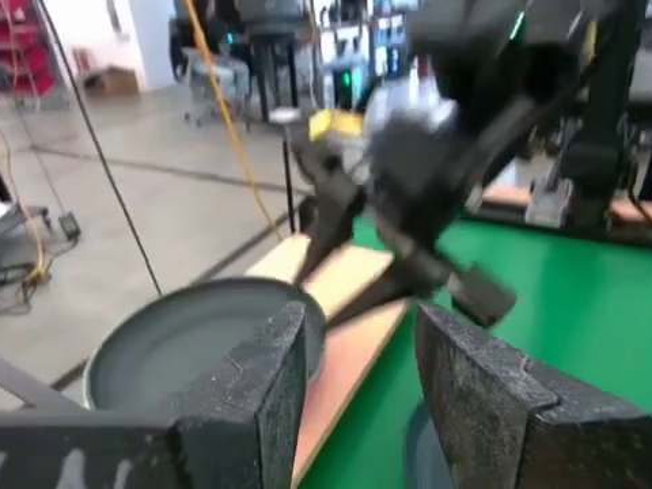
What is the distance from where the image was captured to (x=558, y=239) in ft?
2.149

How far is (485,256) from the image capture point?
630mm

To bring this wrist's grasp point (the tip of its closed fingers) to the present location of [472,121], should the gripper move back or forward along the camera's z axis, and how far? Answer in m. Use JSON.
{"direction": "forward", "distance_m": 0.171}

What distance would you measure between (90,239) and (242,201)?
0.949 meters

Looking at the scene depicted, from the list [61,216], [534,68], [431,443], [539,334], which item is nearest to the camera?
[534,68]

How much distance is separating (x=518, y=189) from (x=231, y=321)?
23.43 inches

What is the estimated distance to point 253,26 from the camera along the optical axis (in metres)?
3.803

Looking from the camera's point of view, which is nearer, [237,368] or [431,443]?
[237,368]

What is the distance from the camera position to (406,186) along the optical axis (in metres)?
0.267

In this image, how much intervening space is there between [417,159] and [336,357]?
22.1 cm

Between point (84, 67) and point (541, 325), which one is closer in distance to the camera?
point (541, 325)

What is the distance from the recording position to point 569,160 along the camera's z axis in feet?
1.992

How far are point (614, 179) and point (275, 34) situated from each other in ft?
12.614

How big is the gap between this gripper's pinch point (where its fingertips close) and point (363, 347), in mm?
322

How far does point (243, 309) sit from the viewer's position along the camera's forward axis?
0.417 meters

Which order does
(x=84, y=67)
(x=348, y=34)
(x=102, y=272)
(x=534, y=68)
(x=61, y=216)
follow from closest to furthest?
(x=534, y=68), (x=102, y=272), (x=61, y=216), (x=348, y=34), (x=84, y=67)

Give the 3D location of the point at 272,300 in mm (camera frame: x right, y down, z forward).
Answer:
(-50, 53, 413)

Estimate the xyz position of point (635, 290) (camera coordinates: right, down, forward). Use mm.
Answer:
(381, 56, 539)

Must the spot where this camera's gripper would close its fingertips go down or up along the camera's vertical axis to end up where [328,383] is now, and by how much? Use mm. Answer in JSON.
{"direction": "down", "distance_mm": 103}

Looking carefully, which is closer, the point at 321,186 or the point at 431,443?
the point at 321,186

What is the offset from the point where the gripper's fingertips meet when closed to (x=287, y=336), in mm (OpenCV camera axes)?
(-17, -3, -27)

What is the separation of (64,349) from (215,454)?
2.030 m

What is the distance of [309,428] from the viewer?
13.65 inches

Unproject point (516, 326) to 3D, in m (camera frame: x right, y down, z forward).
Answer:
(0.216, 0.093, 0.496)

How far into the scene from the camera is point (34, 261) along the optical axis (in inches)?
94.26

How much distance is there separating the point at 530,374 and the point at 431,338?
0.025 m

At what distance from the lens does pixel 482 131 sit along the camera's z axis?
0.280 m
